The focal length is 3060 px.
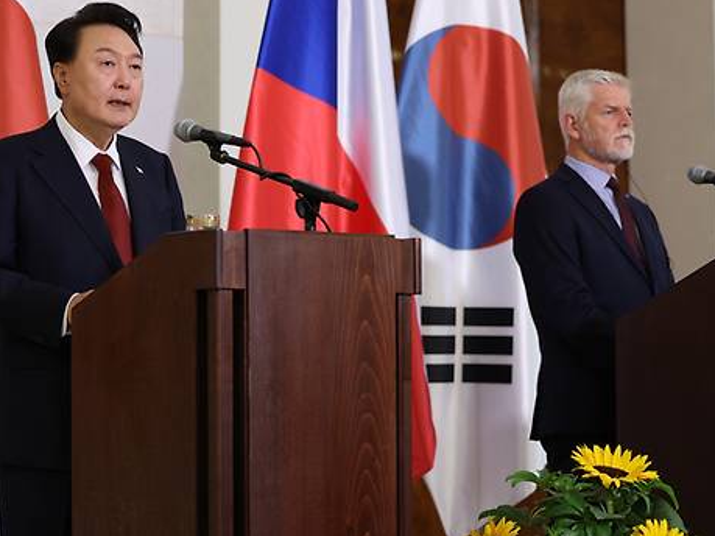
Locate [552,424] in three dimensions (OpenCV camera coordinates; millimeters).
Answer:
(471, 378, 7409)

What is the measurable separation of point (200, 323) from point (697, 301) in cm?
238

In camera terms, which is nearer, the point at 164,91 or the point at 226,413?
the point at 226,413

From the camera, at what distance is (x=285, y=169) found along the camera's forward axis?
28.8ft

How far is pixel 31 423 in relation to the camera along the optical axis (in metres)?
5.48

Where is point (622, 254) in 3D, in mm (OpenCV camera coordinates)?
(658, -33, 7622)

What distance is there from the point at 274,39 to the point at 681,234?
110 inches

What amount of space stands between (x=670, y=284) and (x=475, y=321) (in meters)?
1.42

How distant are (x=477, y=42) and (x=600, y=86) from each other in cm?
162

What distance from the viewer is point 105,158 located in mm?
5876

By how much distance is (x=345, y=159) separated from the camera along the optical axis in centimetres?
890

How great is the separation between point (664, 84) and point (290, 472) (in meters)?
7.09

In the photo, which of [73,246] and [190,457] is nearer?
[190,457]

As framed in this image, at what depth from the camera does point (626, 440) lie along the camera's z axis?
6961 millimetres

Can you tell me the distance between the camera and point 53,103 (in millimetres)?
9197

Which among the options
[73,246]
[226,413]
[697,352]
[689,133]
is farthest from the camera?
[689,133]

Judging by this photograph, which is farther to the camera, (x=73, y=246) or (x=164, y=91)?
(x=164, y=91)

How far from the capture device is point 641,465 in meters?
5.28

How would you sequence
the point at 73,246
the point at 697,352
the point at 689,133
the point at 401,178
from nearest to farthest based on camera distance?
the point at 73,246 → the point at 697,352 → the point at 401,178 → the point at 689,133

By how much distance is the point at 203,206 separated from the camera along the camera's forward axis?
32.4 ft

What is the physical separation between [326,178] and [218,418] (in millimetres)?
4396

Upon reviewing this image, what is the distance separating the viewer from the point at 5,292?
5406 mm

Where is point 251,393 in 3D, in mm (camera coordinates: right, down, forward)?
(-157, 186, 4534)
